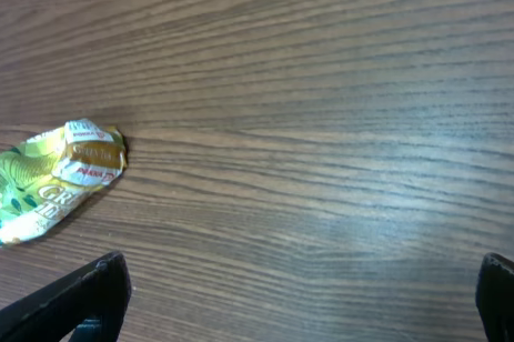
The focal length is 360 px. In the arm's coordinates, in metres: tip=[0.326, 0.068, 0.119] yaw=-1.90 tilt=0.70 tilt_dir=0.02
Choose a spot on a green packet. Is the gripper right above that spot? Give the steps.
Green packet: pixel (17, 192)
Going straight down, the gripper lands at: (361, 244)
Gap right in the image ≈ -0.234 m
Gap up in the image ≈ 0.032 m
Image right, in the arm's axes = (cos(yaw), sin(yaw)) = (cos(-1.90), sin(-1.90)) = (-0.323, -0.946)
Image up, in the arm's axes = (-sin(yaw), cos(yaw)) = (0.946, -0.323)
Move = gap right · image right + gap up · image up = -0.234 · (-0.323, -0.946) + 0.032 · (0.946, -0.323) = (0.106, 0.211) m
Goal = tip + move = (0.326, 0.068) + (0.106, 0.211) = (0.432, 0.279) m
Length of the move = √(0.106² + 0.211²) = 0.236 m
Lined up (within 0.02 m)? 0.236 ≥ 0.02, so no
